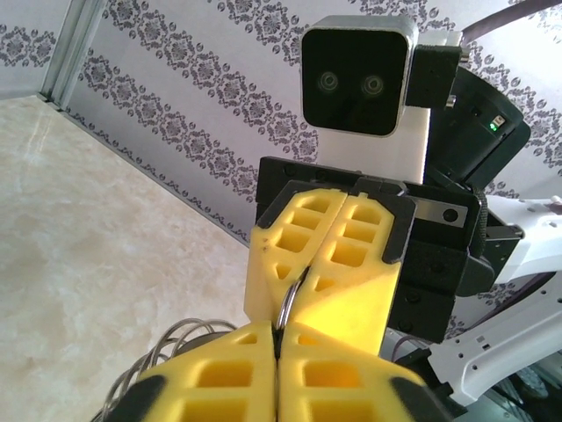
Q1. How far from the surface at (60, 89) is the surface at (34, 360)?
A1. 57.4 centimeters

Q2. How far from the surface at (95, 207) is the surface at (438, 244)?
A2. 48.3 centimeters

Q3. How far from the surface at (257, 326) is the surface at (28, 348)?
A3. 33.3 centimeters

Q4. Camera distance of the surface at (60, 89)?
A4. 68.4 centimeters

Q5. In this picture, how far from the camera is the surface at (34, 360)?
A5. 31.1 centimeters

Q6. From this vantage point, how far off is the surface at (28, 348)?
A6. 31.5 centimeters

